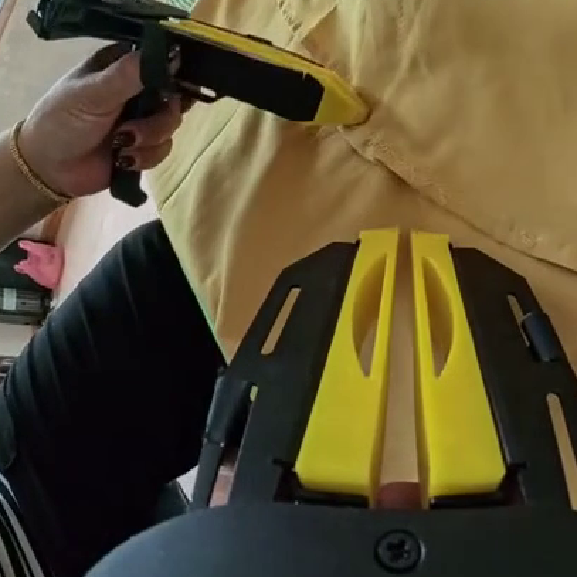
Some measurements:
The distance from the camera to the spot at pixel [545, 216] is 122 millimeters.
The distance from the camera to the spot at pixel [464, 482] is 57 millimeters.
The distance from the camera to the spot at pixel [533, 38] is 115 millimeters.
